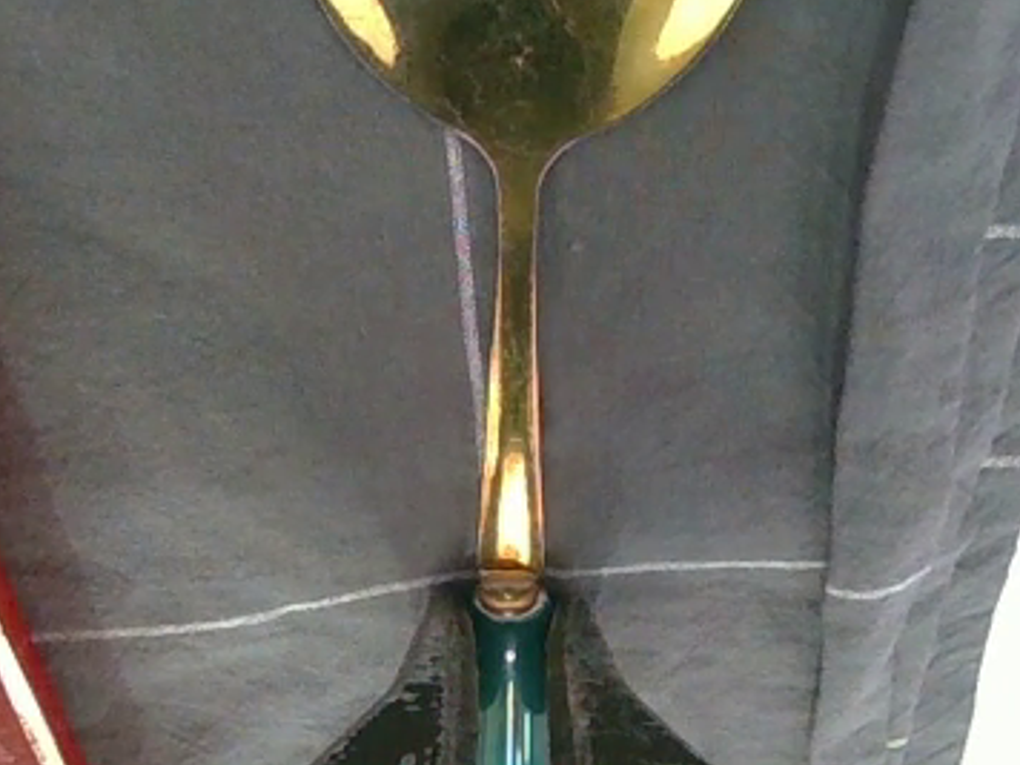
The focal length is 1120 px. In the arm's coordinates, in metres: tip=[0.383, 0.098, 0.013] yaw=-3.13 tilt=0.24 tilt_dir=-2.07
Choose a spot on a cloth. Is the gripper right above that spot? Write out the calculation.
Cloth: at (187, 259)
Going straight down, the gripper lands at: (516, 614)
Error right in the image ≈ -0.032 m
Error up in the image ≈ 0.054 m
Image right, in the arm's axes = (cos(yaw), sin(yaw)) = (cos(-3.13), sin(-3.13)) = (-1.000, -0.012)
Image up, in the arm's axes = (-sin(yaw), cos(yaw)) = (0.012, -1.000)
Move = error right * image right + error up * image up = -0.032 * (-1.000, -0.012) + 0.054 * (0.012, -1.000) = (0.033, -0.054) m
New position = tip + move = (0.383, 0.098) + (0.033, -0.054) = (0.416, 0.044) m
Distance to move = sqrt(0.033^2 + (-0.054)^2) = 0.063 m
Lined up (within 0.02 m)? 0.063 >= 0.02, so no
